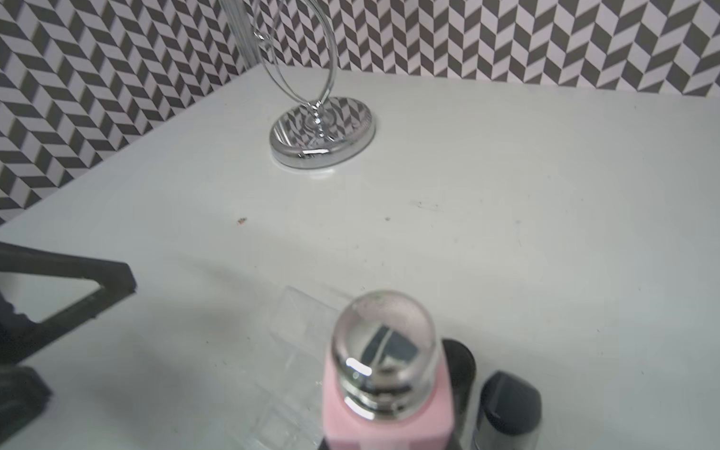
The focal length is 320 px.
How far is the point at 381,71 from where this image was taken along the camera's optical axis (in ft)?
1.98

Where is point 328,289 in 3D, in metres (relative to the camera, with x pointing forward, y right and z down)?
(0.282, -0.027, 0.055)

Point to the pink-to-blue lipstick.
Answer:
(386, 421)

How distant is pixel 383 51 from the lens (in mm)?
580

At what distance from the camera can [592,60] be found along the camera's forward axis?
43.0cm

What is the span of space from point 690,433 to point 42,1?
786mm

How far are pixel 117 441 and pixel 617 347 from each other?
0.35m

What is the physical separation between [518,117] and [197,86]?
60.1cm

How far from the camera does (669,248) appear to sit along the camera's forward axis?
0.26m

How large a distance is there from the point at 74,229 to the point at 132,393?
0.27m

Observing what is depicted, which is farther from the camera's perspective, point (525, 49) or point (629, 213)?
point (525, 49)

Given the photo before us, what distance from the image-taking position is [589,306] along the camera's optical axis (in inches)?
9.19

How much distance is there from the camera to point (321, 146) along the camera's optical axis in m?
0.42

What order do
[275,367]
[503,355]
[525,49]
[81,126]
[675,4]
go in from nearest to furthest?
[503,355]
[275,367]
[675,4]
[525,49]
[81,126]

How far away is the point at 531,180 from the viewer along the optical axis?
342 mm

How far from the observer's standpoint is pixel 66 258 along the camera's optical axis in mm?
158

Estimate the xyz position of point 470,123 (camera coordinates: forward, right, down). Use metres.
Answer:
(0.439, 0.153, -0.129)

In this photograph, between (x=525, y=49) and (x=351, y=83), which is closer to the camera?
(x=525, y=49)
